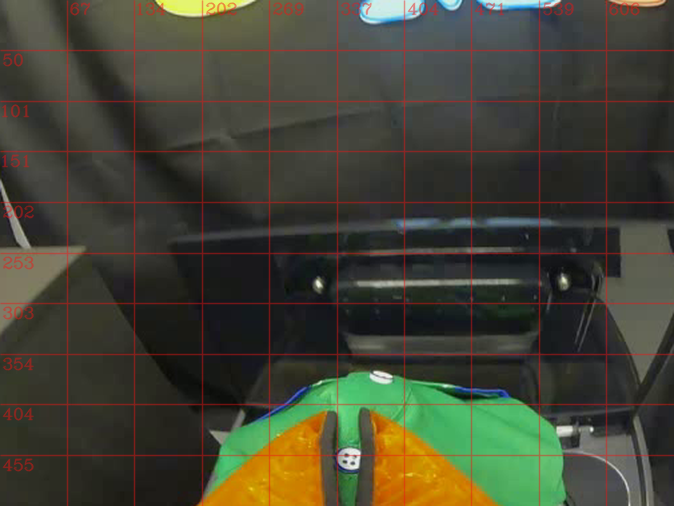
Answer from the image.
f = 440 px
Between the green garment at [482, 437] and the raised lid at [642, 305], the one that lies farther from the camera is the raised lid.
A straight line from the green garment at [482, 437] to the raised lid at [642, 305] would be 19.8 cm long.
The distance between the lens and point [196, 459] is 43.3 cm.
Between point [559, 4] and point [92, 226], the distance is 109.4 cm.
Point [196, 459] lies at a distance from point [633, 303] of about 47.0 cm.
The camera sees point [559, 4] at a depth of 57.5 cm.
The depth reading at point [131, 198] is 87.4 cm.
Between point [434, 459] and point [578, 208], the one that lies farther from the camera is point [578, 208].
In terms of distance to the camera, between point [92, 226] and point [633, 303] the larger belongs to point [92, 226].
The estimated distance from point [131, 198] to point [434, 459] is 92.6 cm.
